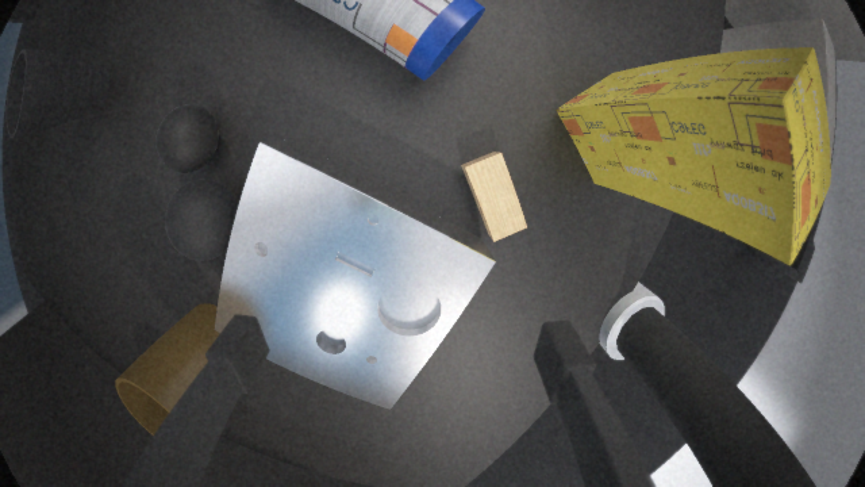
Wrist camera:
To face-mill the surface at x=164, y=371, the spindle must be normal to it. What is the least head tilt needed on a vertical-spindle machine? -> approximately 87°
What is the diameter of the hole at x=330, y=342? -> approximately 2.5 cm
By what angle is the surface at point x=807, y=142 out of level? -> approximately 0°
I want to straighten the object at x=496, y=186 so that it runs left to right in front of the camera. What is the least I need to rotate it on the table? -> approximately 67°
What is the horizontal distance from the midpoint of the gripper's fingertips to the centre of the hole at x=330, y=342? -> approximately 10.8 cm
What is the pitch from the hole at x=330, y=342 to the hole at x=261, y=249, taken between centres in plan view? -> approximately 8.9 cm
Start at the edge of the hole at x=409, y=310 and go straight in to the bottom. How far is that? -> approximately 0.9 cm
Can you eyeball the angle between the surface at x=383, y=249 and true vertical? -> approximately 90°
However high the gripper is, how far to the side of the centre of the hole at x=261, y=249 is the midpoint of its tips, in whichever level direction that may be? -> approximately 10.4 cm
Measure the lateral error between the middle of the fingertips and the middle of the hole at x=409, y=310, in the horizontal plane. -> approximately 5.8 cm
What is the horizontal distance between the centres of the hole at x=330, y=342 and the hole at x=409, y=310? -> approximately 7.0 cm
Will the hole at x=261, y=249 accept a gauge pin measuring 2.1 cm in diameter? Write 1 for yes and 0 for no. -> 0
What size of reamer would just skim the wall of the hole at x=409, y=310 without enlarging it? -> approximately 4.6 cm
